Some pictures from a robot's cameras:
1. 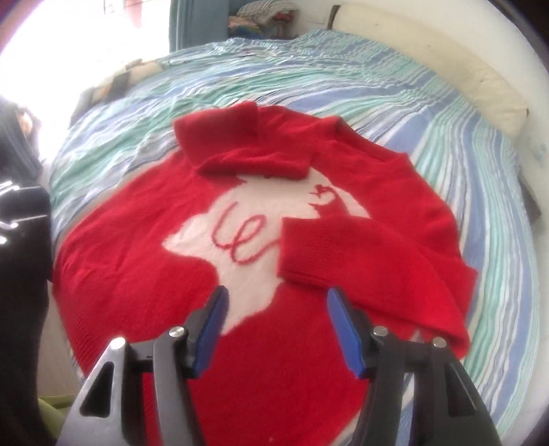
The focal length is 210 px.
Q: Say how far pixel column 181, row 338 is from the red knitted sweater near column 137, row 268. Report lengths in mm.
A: 134 mm
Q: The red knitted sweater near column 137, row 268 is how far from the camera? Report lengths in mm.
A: 164 mm
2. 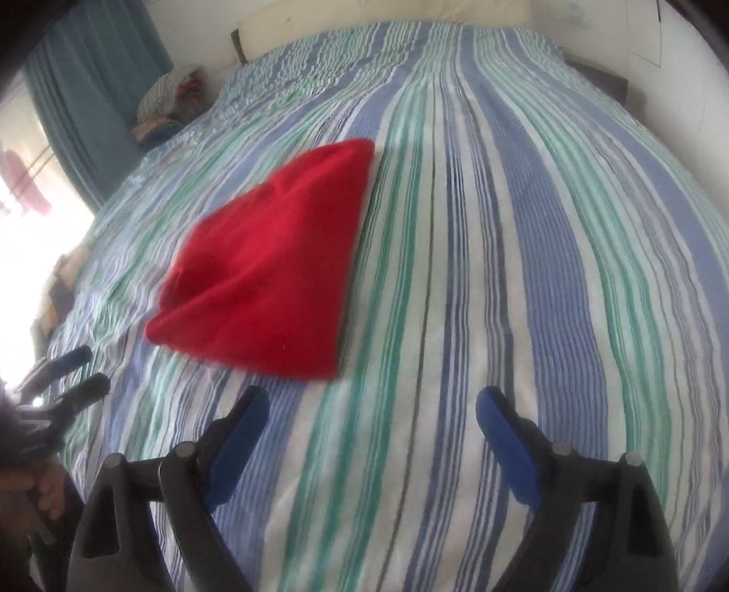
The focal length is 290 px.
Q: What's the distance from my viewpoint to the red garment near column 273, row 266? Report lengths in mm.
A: 186 mm
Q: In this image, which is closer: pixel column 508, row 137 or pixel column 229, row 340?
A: pixel column 229, row 340
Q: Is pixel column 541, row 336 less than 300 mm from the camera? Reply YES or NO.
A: YES
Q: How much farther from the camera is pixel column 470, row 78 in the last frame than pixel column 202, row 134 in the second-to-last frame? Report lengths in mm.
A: 238 mm
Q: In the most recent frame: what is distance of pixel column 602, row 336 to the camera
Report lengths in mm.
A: 142 mm
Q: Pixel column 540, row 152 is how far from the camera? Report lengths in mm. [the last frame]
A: 251 mm
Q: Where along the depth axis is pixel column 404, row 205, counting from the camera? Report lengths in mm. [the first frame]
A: 230 mm
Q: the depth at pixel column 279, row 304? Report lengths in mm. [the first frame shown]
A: 164 mm
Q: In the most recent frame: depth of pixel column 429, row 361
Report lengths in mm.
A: 165 mm
